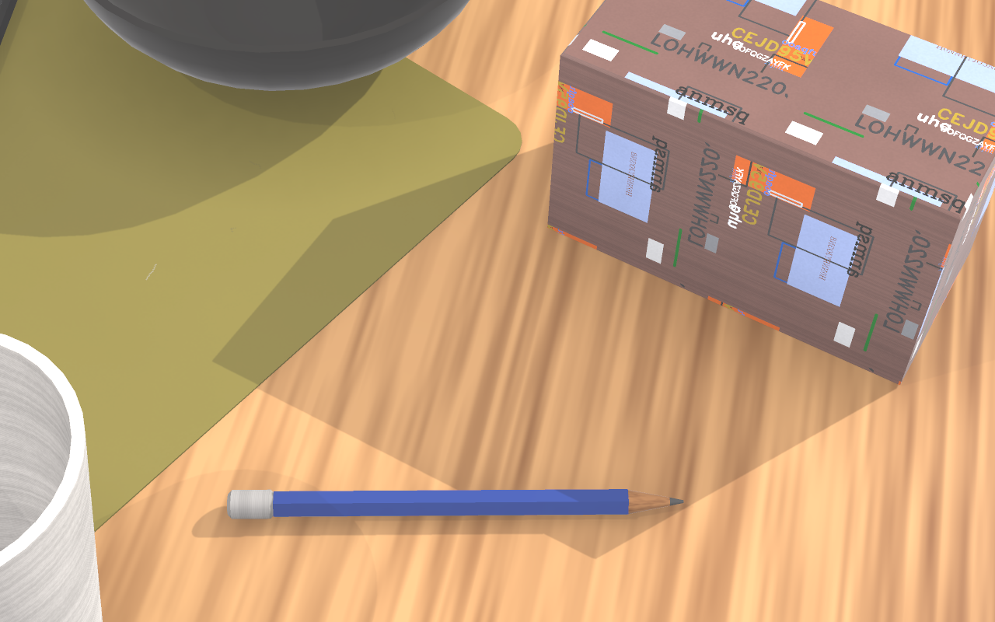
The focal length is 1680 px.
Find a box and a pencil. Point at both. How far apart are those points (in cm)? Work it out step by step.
Box: pixel (778, 164), depth ≈ 45.9 cm
Pencil: pixel (440, 503), depth ≈ 46.1 cm
Offset across the image ≈ 13.1 cm
Depth offset = 46.1 − 45.9 = 0.2 cm
Straight-line distance = √(offset across the image² + depth offset²) = √(13.1² + 0.2²) = 13.1 cm
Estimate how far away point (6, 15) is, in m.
0.58
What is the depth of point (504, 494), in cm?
46.3
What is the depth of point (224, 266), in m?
0.52
